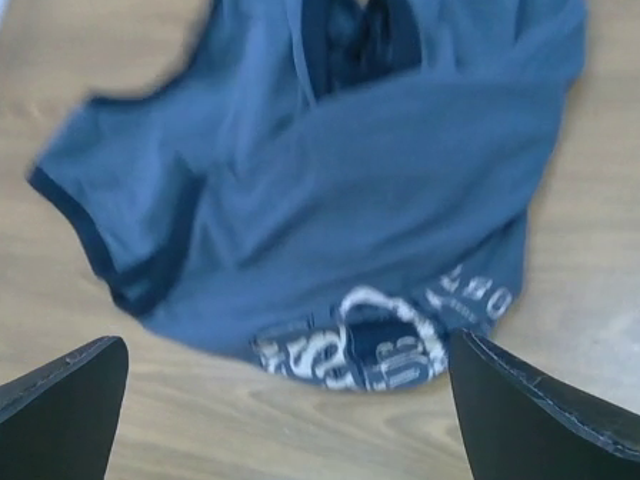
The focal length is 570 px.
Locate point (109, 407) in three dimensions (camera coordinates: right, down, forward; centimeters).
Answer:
(-5.1, 4.0, 13.2)

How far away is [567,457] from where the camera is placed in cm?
8.2

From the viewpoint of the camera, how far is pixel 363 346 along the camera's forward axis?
0.308 meters

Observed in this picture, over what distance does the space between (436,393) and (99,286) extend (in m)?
0.262

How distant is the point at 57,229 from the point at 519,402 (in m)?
0.435

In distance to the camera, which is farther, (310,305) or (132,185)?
(132,185)

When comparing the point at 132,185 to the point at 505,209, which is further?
the point at 132,185

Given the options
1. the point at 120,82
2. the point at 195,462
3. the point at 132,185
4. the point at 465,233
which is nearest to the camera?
the point at 465,233

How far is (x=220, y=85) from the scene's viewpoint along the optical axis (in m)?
0.428

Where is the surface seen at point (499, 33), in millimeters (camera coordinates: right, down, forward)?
(106, -122, 344)

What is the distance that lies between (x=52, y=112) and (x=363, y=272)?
34.3 centimetres

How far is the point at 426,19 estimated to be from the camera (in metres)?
0.353

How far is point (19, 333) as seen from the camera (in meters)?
0.439

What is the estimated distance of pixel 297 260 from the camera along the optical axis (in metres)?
0.329

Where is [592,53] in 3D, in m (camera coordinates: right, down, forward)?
(0.161, -0.110, 0.343)

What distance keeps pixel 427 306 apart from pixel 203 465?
0.181 meters

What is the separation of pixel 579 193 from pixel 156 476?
1.041ft

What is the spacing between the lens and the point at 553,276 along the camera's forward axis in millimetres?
315

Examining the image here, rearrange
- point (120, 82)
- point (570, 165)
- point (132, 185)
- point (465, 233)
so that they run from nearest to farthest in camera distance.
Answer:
point (465, 233) → point (570, 165) → point (132, 185) → point (120, 82)

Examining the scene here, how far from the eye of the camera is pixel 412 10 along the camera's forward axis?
1.083 ft

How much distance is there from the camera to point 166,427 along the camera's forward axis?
0.372 metres

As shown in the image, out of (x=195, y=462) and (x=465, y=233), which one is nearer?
(x=465, y=233)

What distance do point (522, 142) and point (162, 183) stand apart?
236 mm
